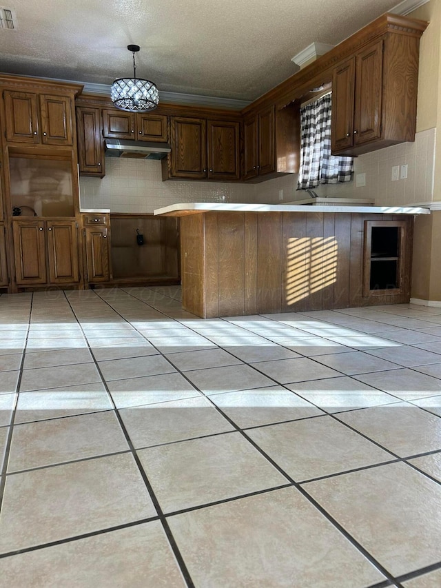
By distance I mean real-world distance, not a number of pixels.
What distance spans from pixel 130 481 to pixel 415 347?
69.7 inches

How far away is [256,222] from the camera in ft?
10.7

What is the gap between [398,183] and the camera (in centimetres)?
397

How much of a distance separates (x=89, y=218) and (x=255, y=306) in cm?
282

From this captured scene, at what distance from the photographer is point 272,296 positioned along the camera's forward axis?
3381mm

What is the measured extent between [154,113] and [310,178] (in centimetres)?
223

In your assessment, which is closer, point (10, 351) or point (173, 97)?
point (10, 351)

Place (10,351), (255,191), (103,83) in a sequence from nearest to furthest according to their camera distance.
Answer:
(10,351)
(103,83)
(255,191)

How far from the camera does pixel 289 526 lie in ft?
2.83

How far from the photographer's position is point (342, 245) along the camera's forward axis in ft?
11.5

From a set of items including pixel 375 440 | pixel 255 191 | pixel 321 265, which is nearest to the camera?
pixel 375 440

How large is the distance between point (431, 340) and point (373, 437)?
1424 mm

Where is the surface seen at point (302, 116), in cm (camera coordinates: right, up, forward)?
(99, 215, 534)

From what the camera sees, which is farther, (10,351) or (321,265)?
(321,265)

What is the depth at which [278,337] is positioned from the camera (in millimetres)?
2537

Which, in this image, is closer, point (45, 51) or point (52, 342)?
point (52, 342)

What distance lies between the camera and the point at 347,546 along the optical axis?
801mm

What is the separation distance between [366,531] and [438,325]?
7.72 feet

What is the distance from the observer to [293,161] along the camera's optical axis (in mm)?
5457

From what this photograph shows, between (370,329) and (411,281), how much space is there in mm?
1378

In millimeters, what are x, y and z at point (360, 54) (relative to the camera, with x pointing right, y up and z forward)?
(1223, 2091, 3859)

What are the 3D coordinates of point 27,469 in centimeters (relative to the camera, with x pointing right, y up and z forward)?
(-47, -43, 109)

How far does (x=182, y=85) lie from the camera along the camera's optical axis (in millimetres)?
5750
